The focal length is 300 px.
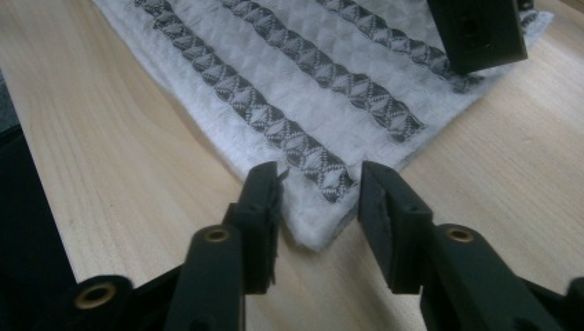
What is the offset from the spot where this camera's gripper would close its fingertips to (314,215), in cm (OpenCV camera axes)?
(-0.1, 1.1, -1.0)

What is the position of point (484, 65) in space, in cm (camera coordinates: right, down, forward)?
(7.5, -3.9, 11.6)

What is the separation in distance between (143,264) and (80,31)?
129mm

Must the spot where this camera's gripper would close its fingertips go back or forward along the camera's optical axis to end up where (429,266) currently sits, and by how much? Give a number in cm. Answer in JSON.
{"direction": "back", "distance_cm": 4.8}

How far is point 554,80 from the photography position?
0.430 ft

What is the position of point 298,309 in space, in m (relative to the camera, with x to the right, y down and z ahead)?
(0.002, 0.048, 0.098)

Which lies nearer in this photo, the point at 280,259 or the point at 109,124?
the point at 280,259

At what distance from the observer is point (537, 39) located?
0.139 m

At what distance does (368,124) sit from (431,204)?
0.038 metres

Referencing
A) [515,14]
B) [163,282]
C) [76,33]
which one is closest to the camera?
[163,282]

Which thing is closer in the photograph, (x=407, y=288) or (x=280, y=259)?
(x=407, y=288)

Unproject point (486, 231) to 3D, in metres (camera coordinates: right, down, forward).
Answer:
(0.070, 0.023, 0.106)

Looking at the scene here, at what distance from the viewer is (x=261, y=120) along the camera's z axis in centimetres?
12.1

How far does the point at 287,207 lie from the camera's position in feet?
0.312

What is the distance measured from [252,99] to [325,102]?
3.0 cm

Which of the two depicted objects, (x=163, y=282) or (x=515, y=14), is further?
(x=515, y=14)

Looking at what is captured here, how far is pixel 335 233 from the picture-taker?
0.105 metres

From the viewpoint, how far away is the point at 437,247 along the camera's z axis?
60 millimetres

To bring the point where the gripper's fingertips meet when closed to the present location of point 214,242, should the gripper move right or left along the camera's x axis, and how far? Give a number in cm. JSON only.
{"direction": "left", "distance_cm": 2.5}

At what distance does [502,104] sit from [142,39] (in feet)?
0.548

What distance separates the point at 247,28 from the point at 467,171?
11.7 cm

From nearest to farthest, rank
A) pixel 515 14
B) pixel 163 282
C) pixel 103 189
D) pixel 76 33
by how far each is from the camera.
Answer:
pixel 163 282
pixel 515 14
pixel 103 189
pixel 76 33

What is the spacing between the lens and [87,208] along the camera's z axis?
11.5cm

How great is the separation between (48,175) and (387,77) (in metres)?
0.146

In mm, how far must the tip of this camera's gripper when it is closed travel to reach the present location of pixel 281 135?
23

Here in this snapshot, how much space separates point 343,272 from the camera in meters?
0.103

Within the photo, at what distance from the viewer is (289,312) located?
9.8cm
